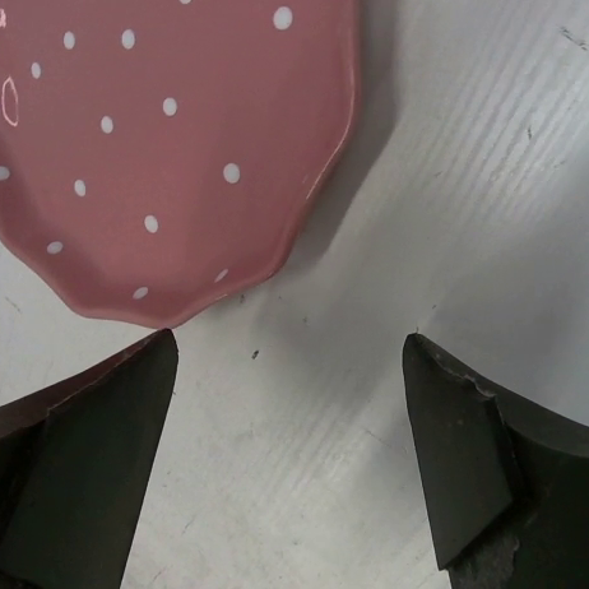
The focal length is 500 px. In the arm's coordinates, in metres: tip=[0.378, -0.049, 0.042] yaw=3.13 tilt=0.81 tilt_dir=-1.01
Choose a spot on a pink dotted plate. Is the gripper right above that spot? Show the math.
Pink dotted plate: at (149, 126)
Where the gripper would land: (332, 322)
Error right in the image ≈ -0.071 m
Error up in the image ≈ 0.066 m
Image right, in the arm's axes = (cos(yaw), sin(yaw)) = (cos(3.13), sin(3.13)) = (-1.000, 0.012)
Image up, in the arm's axes = (-sin(yaw), cos(yaw)) = (-0.012, -1.000)
Move = error right * image right + error up * image up = -0.071 * (-1.000, 0.012) + 0.066 * (-0.012, -1.000) = (0.070, -0.067) m
Goal = tip + move = (0.378, -0.049) + (0.070, -0.067) = (0.448, -0.116) m
Distance to move = sqrt(0.070^2 + (-0.067)^2) = 0.097 m
Lined up (within 0.02 m)? 0.097 >= 0.02, so no
